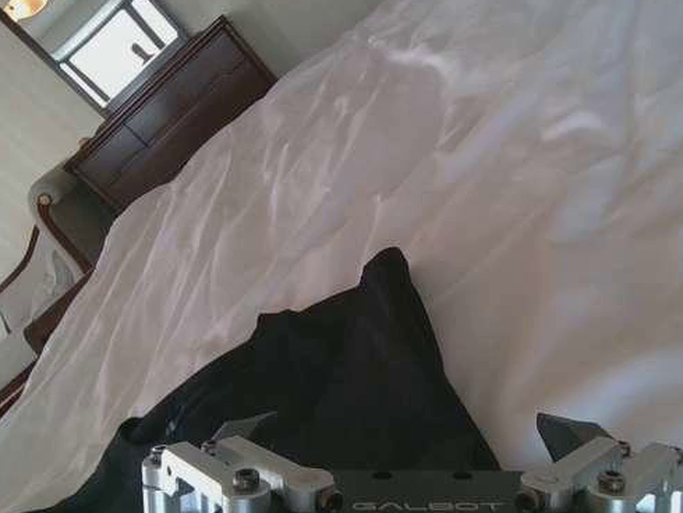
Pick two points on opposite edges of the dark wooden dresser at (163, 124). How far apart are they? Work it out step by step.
True size ≈ 111.3 cm
Endpoints: (93, 189), (248, 47)
Size in pixels = √((248 − 93)² + (189 − 47)²) = 210 px
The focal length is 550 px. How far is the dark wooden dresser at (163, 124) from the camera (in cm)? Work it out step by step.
Distance from the camera = focal length × true size / size in pixels = 550 × 111.3 / 210 = 291.5 cm
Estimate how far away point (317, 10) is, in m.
3.171
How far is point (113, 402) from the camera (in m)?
0.607
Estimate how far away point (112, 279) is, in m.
1.062
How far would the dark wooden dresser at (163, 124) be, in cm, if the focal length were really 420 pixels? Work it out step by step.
Distance from the camera = focal length × true size / size in pixels = 420 × 111.3 / 210 = 222.6 cm
